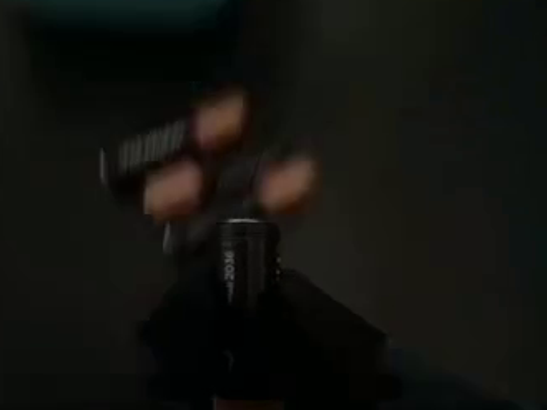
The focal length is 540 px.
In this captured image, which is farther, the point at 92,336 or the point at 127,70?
the point at 127,70

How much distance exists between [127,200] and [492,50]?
0.485ft

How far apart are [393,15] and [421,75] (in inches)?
1.07

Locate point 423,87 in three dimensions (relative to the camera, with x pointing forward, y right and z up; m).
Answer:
(0.207, 0.054, 0.043)

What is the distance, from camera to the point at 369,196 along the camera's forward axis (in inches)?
7.51

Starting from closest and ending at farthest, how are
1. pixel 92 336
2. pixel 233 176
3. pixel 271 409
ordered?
pixel 271 409, pixel 92 336, pixel 233 176

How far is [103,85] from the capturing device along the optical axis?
0.622 feet

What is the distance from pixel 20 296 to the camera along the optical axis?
163mm

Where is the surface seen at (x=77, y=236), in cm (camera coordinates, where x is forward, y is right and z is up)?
(17.2, -6.5, -1.1)

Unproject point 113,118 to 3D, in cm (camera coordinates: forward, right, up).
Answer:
(18.6, -5.7, 3.1)

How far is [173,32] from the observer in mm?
198

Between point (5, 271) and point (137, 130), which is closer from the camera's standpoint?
point (5, 271)

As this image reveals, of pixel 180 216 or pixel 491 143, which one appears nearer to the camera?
pixel 180 216

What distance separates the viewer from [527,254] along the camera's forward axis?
192 millimetres

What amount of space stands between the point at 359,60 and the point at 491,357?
11.1 centimetres

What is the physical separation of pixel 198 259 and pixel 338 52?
95 millimetres

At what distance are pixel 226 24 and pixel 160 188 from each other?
7.4cm

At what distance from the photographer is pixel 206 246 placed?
17.6cm

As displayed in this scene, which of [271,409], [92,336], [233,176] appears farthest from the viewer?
[233,176]

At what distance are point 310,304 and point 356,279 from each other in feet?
0.312

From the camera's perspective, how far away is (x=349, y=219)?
187 mm

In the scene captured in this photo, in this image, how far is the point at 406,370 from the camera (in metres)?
0.068

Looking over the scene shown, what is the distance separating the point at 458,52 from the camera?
214 millimetres
